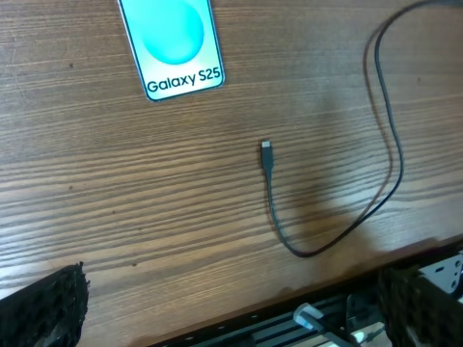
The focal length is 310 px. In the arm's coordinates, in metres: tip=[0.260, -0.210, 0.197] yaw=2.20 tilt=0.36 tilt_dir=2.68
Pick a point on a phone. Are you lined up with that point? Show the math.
Phone: at (171, 43)
Where the gripper would land: (164, 147)
Offset right in the image ≈ 0.009 m
Offset up in the image ≈ 0.089 m
Image right, in the arm's axes = (cos(yaw), sin(yaw)) = (cos(2.20), sin(2.20)) = (-0.589, 0.808)
Image up, in the arm's axes = (-sin(yaw), cos(yaw)) = (-0.808, -0.589)
Move = offset right × image right + offset up × image up = 0.009 × (-0.589, 0.808) + 0.089 × (-0.808, -0.589) = (-0.077, -0.045) m
New position = tip + move = (0.260, -0.210) + (-0.077, -0.045) = (0.183, -0.255) m
Distance to move = √((-0.077)² + (-0.045)²) = 0.089 m
Lined up (within 0.02 m)? 0.089 ≥ 0.02, so no
